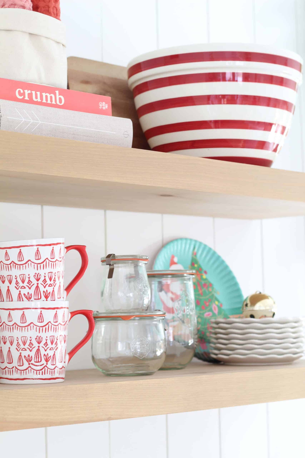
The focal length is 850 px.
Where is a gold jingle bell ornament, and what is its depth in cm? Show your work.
Location: (258, 306)
Endpoints: (242, 306), (275, 306)
Span in the image = 275 - 242 = 33 px
Actual span ≈ 5.3 cm
Distance from the camera = focal length · actual span / span in the image = 850 · 5.3 / 33 = 136.5 cm
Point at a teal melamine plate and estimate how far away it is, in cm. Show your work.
Location: (205, 285)
Endpoints: (185, 238), (214, 360)
Span in the image = √((214 - 185)² + (360 - 238)²) = 125 px
Actual span ≈ 21.2 cm
Distance from the camera = focal length · actual span / span in the image = 850 · 21.2 / 125 = 144.2 cm
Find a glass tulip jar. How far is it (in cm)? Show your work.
Location: (176, 313)
Endpoints: (169, 270), (183, 367)
Span in the image = √((183 - 169)² + (367 - 270)²) = 98 px
Actual span ≈ 15.0 cm
Distance from the camera = focal length · actual span / span in the image = 850 · 15.0 / 98 = 130.1 cm
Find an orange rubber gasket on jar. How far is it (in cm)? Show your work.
Location: (131, 316)
Endpoints: (93, 317), (165, 314)
Span in the image = √((165 - 93)² + (317 - 314)²) = 72 px
Actual span ≈ 9.7 cm
Distance from the camera = focal length · actual span / span in the image = 850 · 9.7 / 72 = 114.5 cm
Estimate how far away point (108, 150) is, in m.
1.07
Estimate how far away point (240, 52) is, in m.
1.23
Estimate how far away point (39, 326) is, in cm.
106.7
